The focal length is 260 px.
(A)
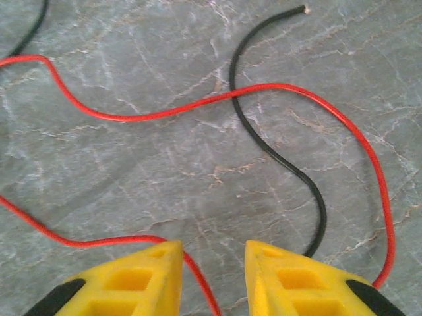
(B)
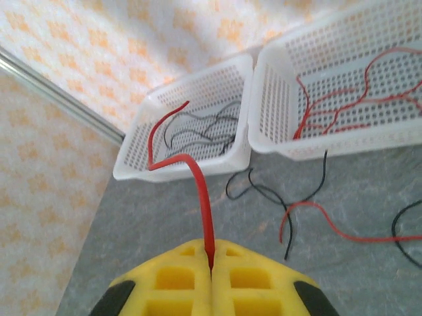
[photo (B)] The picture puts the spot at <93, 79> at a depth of 0.72m.
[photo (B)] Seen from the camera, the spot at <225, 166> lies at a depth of 0.49m.
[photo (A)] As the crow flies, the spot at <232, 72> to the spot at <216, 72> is 0.01m.
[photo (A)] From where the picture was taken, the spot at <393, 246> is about 0.13m away.
